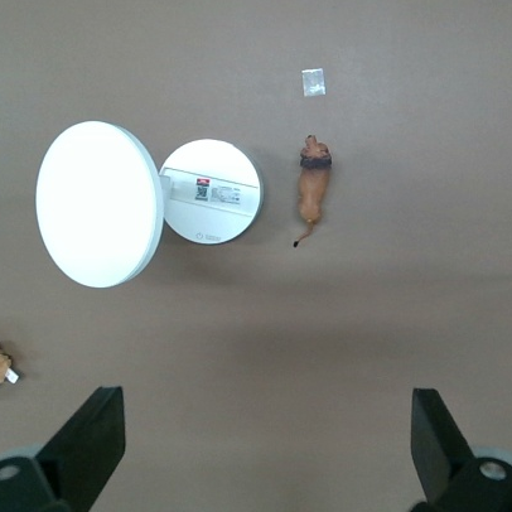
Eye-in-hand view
Moving forward 23 in along where it's aimed, does the hand stay short of the lion at (313, 187)?
(A) No (B) Yes
(A)
how much do we shift the wrist sideways to center the fingers on the lion at (313, 187)
(A) right: 0.9 in (B) left: 0.9 in
(A)
Tell me whether the hand should shift up or down, as the wrist camera sees it, to point at the lion at (313, 187).
(A) up (B) down
(A)
